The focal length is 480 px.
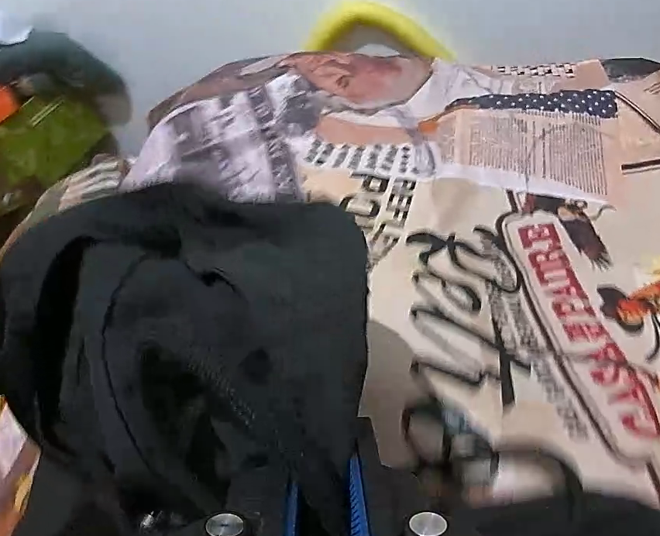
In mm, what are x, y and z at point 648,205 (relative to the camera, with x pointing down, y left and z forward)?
(-71, -321, 404)

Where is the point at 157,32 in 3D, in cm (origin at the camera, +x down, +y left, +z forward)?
(-76.0, 53.2, 131.6)

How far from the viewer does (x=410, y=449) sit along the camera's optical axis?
0.777 feet

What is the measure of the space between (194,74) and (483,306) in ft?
4.520

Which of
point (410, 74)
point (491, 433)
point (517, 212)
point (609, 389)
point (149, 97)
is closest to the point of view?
point (491, 433)

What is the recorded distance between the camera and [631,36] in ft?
3.183

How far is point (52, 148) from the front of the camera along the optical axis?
135.5 cm

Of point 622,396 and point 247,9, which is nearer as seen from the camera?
point 622,396

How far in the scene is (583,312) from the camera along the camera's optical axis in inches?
13.42

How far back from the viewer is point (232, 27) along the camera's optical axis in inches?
50.14

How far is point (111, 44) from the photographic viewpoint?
1373mm

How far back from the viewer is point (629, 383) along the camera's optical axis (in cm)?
26.7

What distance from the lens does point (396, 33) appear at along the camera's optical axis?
115.2 centimetres

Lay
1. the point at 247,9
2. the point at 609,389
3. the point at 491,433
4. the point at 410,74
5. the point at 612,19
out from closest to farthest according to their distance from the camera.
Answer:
the point at 491,433 → the point at 609,389 → the point at 410,74 → the point at 612,19 → the point at 247,9

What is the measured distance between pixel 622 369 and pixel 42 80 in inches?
63.88

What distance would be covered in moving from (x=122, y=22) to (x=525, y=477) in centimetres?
161.7

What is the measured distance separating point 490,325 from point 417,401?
9.8cm

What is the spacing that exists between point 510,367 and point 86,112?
1667 millimetres

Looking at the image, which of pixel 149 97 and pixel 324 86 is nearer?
pixel 324 86

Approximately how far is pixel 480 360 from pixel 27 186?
119.6 cm

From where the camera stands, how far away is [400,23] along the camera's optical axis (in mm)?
1134

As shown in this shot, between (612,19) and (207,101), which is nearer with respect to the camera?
(207,101)

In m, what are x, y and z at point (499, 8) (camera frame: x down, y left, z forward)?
(-0.679, -0.435, 1.051)
